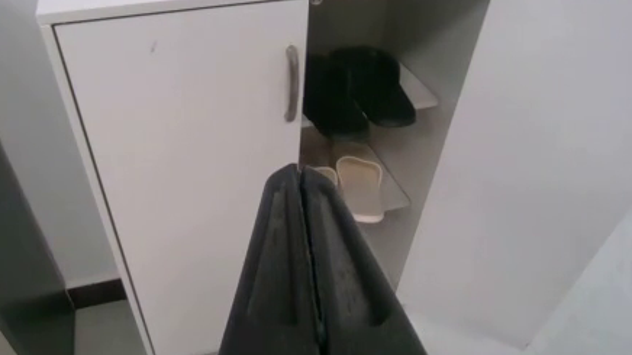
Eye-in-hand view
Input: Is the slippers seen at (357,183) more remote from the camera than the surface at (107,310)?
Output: no
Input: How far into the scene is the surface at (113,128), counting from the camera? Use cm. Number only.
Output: 51.6
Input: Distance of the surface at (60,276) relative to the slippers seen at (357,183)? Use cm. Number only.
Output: 68.4
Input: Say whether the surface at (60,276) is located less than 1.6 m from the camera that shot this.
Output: yes
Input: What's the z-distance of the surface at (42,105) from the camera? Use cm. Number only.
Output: 77.0
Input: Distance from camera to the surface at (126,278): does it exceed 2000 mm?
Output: no
